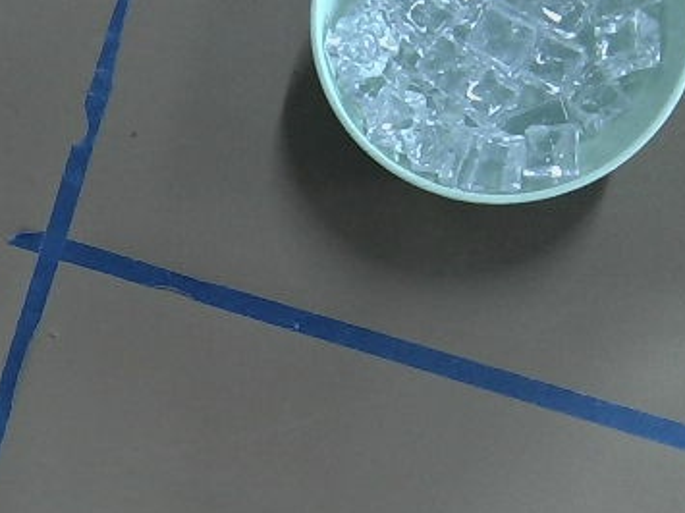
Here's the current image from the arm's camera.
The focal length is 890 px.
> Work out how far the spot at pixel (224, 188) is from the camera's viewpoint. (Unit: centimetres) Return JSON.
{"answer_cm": 38.4}
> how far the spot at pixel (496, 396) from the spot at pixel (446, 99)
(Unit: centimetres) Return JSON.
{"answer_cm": 12.2}
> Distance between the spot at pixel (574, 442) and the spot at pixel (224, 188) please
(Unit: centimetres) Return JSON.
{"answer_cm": 18.0}
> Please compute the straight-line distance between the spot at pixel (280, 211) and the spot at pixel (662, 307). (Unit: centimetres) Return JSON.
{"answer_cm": 16.1}
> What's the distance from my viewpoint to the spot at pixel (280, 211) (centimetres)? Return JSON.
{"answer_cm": 38.2}
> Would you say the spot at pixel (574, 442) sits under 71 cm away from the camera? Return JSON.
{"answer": true}
